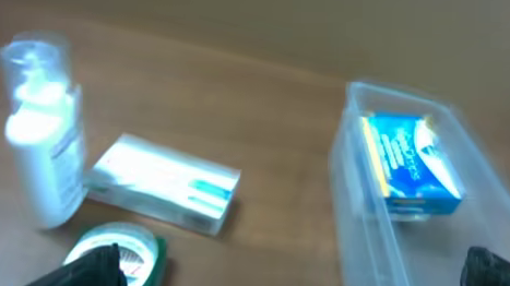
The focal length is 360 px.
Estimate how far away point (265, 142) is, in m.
0.435
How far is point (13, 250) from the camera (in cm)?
25.3
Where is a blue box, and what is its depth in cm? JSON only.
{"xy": [413, 173], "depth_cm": 33.2}
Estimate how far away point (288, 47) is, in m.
0.603
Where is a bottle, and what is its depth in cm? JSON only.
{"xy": [44, 132], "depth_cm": 22.6}
